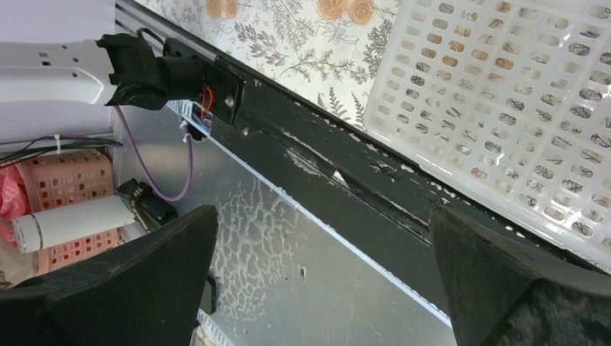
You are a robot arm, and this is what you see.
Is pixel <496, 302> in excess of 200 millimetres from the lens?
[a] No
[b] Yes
a
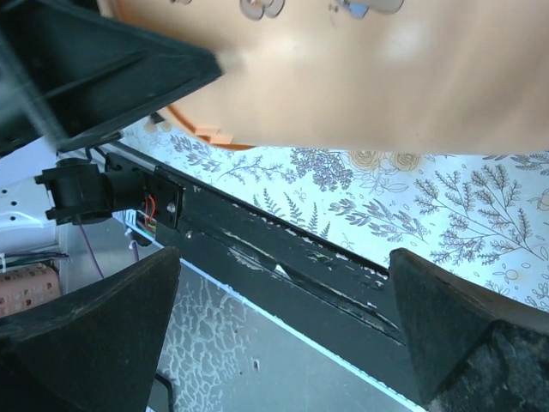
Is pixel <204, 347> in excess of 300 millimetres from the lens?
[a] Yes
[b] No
a
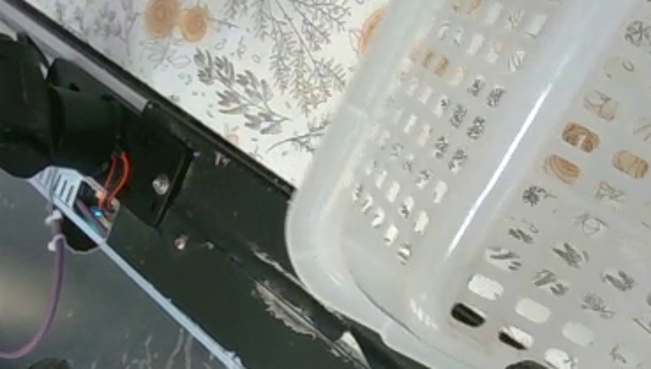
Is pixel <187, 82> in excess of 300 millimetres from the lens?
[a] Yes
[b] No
a
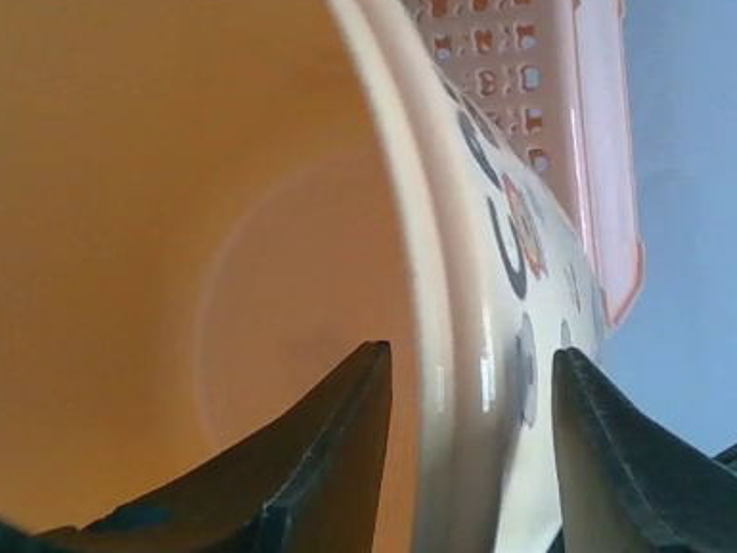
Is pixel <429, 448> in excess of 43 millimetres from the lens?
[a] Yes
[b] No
a
